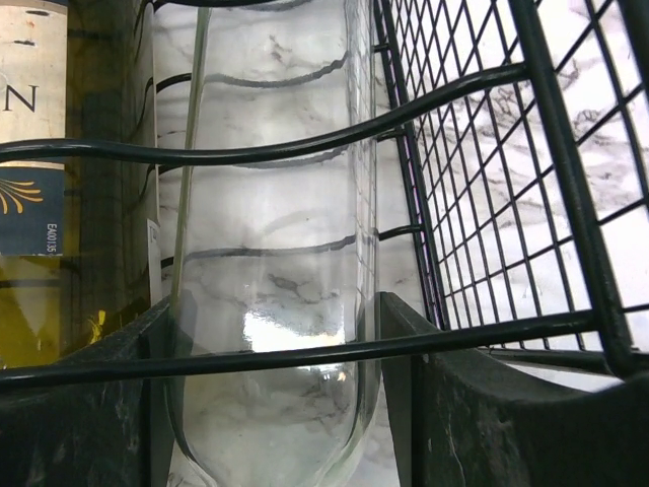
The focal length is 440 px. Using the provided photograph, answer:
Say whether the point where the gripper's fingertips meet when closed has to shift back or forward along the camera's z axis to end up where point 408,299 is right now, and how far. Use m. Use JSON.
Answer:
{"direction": "forward", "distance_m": 0.041}

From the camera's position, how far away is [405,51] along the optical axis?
0.21 meters

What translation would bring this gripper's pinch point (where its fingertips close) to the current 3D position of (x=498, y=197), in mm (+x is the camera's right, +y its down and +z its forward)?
(90, -40, 50)

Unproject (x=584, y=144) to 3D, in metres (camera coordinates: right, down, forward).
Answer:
(0.117, -0.045, 0.203)

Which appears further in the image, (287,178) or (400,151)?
(400,151)

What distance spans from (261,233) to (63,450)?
3.18 inches

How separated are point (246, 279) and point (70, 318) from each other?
0.05 metres

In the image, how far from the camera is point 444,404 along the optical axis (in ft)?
0.26

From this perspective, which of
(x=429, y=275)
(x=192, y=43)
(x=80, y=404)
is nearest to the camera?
(x=80, y=404)

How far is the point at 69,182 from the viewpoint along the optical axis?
0.12 m

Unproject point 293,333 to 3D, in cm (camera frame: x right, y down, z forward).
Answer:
(-0.9, 2.6, 12.9)

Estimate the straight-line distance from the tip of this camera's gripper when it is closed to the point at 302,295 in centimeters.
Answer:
1.9

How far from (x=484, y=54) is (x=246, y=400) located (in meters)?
0.19

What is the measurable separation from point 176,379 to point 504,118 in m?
0.18

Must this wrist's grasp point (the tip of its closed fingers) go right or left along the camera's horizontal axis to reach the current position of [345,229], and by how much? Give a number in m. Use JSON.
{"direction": "right", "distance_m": 0.019}

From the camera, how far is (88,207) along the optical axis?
0.12 metres

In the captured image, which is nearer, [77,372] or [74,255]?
[77,372]

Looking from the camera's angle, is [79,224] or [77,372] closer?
[77,372]

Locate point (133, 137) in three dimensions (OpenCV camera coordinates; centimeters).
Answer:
(-6.6, -3.6, 14.7)

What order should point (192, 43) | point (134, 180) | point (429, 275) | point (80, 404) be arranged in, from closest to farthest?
point (80, 404) < point (134, 180) < point (429, 275) < point (192, 43)

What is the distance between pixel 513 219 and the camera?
19.6 centimetres

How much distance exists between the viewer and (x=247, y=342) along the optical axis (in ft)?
0.42

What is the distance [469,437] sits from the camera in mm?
67

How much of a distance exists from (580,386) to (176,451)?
0.546 feet

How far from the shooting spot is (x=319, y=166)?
14.2 cm

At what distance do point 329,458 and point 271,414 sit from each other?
2.1 cm

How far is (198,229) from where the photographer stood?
0.14 m
